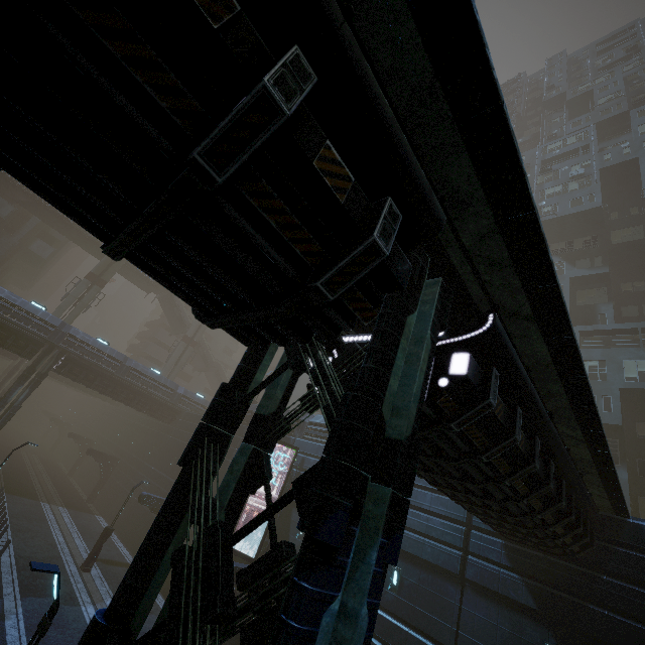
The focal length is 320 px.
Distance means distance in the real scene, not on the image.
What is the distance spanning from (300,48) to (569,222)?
41.8 meters

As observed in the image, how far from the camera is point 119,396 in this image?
105 ft

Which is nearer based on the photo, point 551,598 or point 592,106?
point 551,598

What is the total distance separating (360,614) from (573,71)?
77677mm

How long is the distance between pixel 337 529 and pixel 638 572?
1360 cm

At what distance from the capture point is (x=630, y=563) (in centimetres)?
1026

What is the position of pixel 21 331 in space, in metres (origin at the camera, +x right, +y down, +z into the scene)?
(-26.69, 0.76, 28.61)

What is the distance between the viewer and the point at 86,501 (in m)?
35.3

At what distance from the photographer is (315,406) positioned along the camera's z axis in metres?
5.36

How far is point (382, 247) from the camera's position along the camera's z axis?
2812mm

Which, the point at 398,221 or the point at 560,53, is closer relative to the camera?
the point at 398,221

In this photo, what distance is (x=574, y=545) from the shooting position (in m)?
9.76

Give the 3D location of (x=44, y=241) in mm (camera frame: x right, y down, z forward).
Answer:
(-43289, -12649, 50281)

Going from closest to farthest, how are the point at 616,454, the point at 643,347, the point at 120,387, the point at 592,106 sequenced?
the point at 616,454
the point at 643,347
the point at 120,387
the point at 592,106

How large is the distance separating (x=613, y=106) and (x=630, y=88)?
628cm

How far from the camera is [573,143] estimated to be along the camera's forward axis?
38906 millimetres

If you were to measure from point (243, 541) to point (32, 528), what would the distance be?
54.4ft

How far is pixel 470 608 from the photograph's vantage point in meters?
12.1

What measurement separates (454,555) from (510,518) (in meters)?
6.31

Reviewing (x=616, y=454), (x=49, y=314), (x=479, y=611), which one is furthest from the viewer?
(x=49, y=314)

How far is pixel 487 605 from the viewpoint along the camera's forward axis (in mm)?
11859

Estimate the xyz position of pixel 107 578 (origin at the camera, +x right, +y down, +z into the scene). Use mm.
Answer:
(-13917, 16590, 20859)
